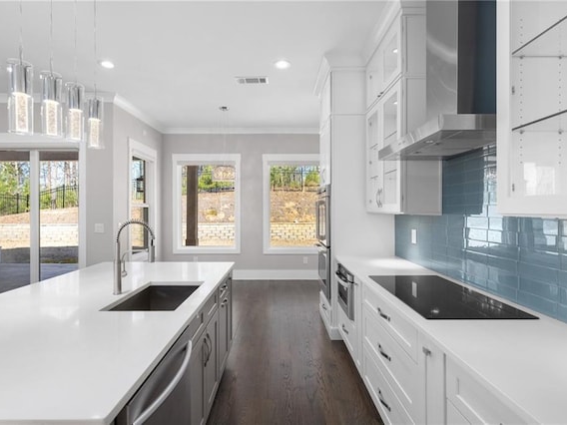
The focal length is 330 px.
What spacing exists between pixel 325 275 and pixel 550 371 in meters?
2.62

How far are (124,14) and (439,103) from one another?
2.40 meters

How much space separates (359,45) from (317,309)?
10.4 feet

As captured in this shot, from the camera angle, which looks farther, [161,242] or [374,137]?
[161,242]

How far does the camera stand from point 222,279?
236 cm

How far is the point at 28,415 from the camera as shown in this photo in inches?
31.0

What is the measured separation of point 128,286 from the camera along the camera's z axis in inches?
82.0

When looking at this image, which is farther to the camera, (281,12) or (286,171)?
(286,171)

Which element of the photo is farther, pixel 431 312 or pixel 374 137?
pixel 374 137

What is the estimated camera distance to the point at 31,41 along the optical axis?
3001 mm

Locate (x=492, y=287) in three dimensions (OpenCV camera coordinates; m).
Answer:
(1.19, 0.43, 1.91)

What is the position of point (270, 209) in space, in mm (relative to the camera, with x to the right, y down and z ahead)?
(-258, -66, 6285)

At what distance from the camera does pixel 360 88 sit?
11.2 ft

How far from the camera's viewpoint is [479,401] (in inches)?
41.6

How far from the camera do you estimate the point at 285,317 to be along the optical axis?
411 centimetres

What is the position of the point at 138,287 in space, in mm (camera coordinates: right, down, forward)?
(-912, 473, 2073)

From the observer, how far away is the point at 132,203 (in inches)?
204

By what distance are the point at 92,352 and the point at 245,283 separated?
4.83 metres

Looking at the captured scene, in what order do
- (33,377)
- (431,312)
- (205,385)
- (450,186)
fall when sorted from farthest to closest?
(450,186), (205,385), (431,312), (33,377)

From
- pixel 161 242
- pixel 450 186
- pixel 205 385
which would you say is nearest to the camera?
pixel 205 385

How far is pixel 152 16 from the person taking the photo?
8.51 ft

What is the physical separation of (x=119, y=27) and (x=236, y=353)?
3.03m

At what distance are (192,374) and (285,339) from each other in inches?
77.0
